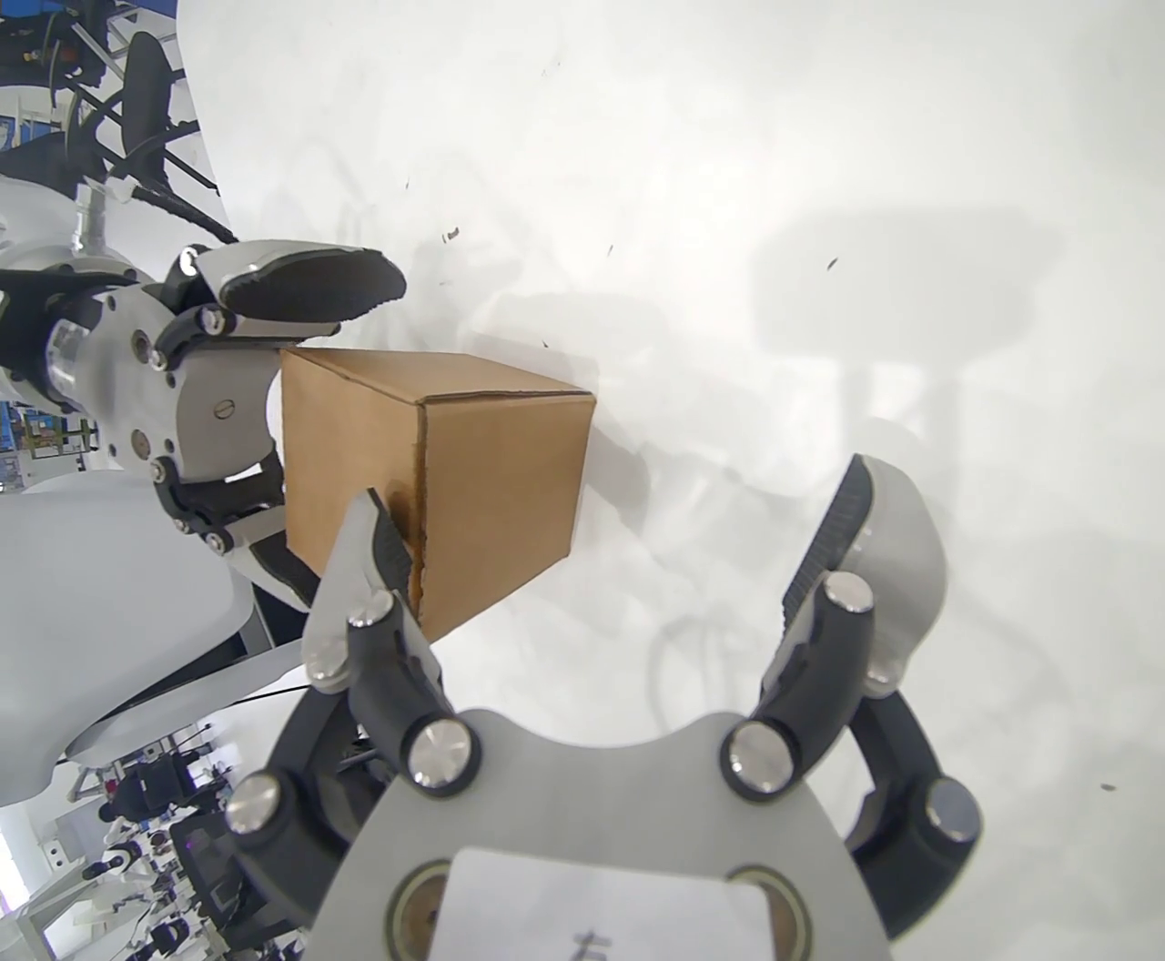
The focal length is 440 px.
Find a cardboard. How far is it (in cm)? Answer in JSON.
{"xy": [471, 449], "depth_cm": 12.2}
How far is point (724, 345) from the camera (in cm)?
14.2
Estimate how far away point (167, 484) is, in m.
0.144
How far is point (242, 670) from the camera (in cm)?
39.0
